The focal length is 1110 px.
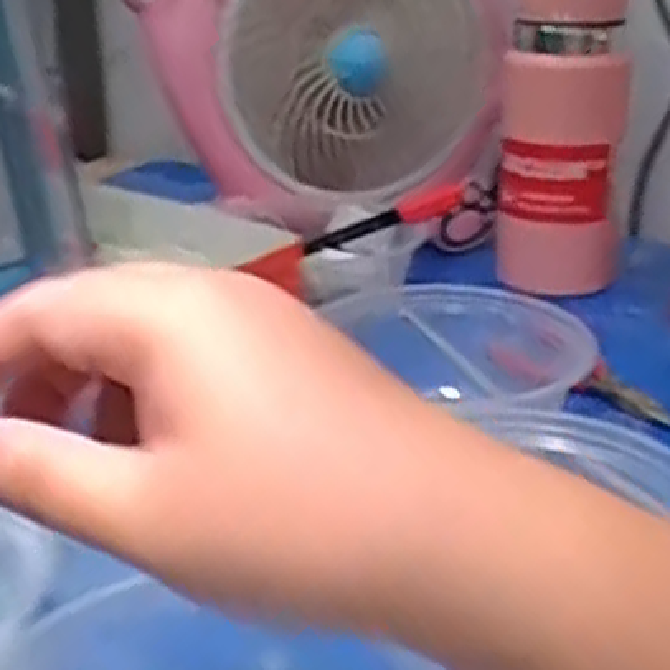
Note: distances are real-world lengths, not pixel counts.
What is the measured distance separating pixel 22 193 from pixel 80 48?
579 mm

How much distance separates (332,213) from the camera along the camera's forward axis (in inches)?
28.86

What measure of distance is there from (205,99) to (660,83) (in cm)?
32.4

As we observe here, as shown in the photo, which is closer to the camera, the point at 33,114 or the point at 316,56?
the point at 33,114

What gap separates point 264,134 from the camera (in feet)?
2.345

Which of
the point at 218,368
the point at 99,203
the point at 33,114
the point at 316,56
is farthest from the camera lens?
the point at 316,56

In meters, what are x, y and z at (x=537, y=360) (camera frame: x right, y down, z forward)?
(0.102, 0.013, 0.558)

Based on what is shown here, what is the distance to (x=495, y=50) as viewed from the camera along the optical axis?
72.2 cm

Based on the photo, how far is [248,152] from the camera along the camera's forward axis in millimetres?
717

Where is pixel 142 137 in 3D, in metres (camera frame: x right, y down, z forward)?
(-0.179, -0.184, 1.045)

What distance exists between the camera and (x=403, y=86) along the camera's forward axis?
2.476 ft

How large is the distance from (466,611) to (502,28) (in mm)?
576

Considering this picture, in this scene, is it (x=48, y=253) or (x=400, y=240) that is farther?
(x=400, y=240)

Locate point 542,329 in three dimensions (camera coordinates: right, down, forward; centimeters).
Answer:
(10.3, -0.3, 54.8)

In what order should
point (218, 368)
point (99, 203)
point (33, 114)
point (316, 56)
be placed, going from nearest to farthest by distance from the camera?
point (218, 368), point (33, 114), point (99, 203), point (316, 56)

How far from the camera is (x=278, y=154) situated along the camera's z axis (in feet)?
2.368

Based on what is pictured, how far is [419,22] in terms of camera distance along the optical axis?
734 millimetres

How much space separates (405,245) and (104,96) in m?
0.463

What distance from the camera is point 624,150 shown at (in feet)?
2.755

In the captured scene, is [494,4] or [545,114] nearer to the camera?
[545,114]

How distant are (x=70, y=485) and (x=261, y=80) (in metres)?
0.519

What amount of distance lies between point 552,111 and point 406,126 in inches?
5.44

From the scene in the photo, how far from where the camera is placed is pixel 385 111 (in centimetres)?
76.9
